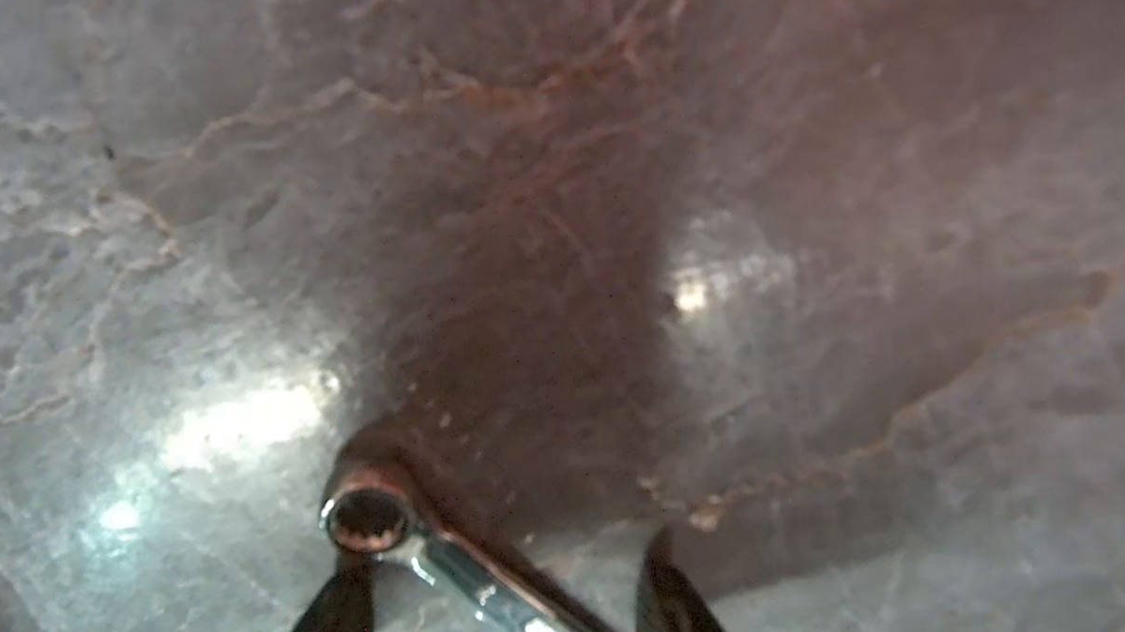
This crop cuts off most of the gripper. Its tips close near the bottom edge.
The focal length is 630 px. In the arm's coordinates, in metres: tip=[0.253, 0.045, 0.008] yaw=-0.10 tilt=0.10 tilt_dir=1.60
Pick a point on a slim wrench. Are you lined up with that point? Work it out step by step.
Slim wrench: pixel (379, 520)
Going straight down, the gripper lands at: (501, 606)
Offset right in the image: about -0.017 m
Offset up in the image: about 0.016 m
Image right, in the arm's axes = (cos(yaw), sin(yaw)) = (cos(-0.10), sin(-0.10)) = (0.995, -0.100)
Image up, in the arm's axes = (-sin(yaw), cos(yaw)) = (0.100, 0.995)
Move = offset right * image right + offset up * image up = -0.017 * (0.995, -0.100) + 0.016 * (0.100, 0.995) = (-0.015, 0.018) m
Goal = tip + move = (0.253, 0.045) + (-0.015, 0.018) = (0.238, 0.063) m
Length of the move = sqrt((-0.015)^2 + 0.018^2) = 0.023 m
Lined up (within 0.02 m)? 0.023 >= 0.02, so no
